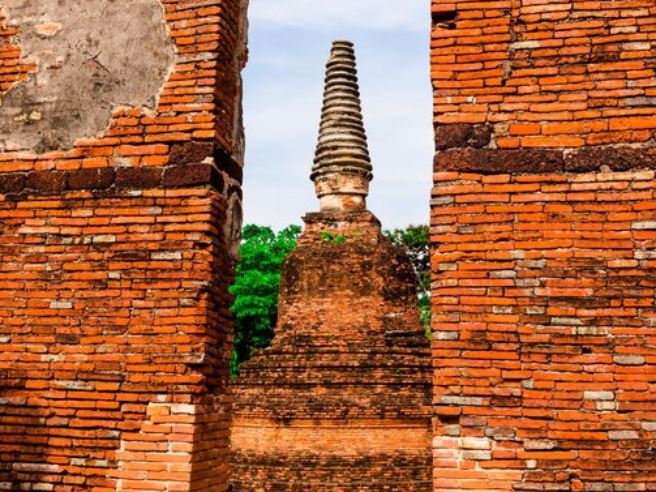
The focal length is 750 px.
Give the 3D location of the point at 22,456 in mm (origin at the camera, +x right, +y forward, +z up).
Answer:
(-2151, 5339, -1480)

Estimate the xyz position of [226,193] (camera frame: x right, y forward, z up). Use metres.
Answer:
(-0.79, 5.81, 0.40)

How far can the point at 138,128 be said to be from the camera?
568cm

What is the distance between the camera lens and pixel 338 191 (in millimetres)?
15817

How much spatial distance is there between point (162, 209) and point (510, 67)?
2715mm

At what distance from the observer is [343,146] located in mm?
16088

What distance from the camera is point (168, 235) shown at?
18.0 ft

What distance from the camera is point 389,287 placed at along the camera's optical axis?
1522 centimetres

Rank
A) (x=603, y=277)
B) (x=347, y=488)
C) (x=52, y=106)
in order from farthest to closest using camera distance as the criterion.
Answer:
(x=347, y=488)
(x=52, y=106)
(x=603, y=277)

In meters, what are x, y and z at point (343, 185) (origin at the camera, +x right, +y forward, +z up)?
(0.33, 15.82, 1.27)

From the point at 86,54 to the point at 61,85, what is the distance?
31 centimetres

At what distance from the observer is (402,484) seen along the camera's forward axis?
44.2 feet

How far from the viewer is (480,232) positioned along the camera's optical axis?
5.13m

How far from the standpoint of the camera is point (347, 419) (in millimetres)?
13766

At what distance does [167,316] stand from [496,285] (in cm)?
231

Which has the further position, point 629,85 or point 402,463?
point 402,463

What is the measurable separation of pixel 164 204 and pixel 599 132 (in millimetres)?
3129

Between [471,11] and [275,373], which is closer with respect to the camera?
[471,11]

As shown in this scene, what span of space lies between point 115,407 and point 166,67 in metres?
2.55

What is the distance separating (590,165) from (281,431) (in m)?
10.3

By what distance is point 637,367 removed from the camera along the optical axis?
481 cm

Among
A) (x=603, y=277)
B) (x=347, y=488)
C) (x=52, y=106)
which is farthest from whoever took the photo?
(x=347, y=488)

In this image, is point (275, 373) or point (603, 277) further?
point (275, 373)
